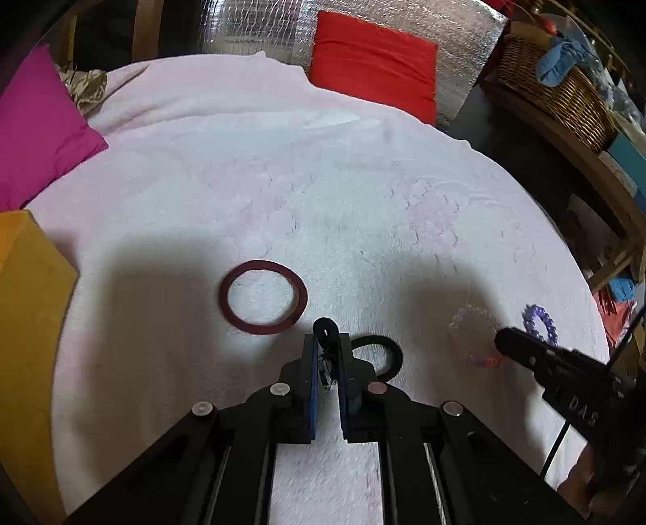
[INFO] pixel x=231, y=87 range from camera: 11.8 in
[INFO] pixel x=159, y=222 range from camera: 5.9 in
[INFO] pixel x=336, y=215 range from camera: 7.6 in
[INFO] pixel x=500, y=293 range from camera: 7.5 in
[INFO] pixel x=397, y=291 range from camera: 6.5 in
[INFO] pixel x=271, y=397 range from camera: 2.8 in
